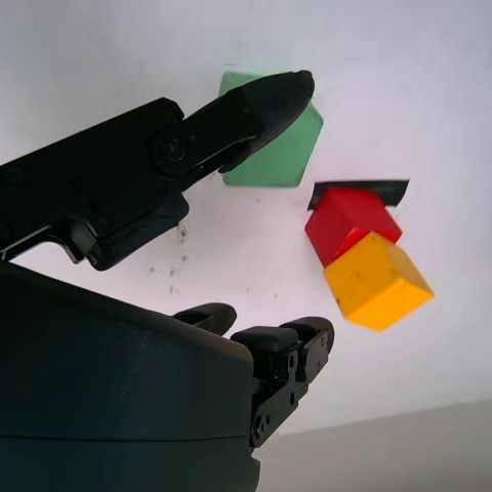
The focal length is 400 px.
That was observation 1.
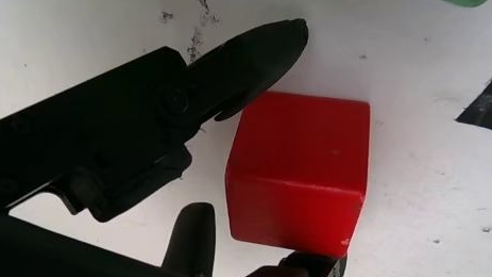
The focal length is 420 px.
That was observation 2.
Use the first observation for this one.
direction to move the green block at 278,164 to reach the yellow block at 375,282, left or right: right
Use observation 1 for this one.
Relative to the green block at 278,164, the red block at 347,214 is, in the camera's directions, 2.3in right, 0.9in down and 2.5in forward.
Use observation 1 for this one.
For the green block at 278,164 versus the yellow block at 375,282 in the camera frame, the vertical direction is up.
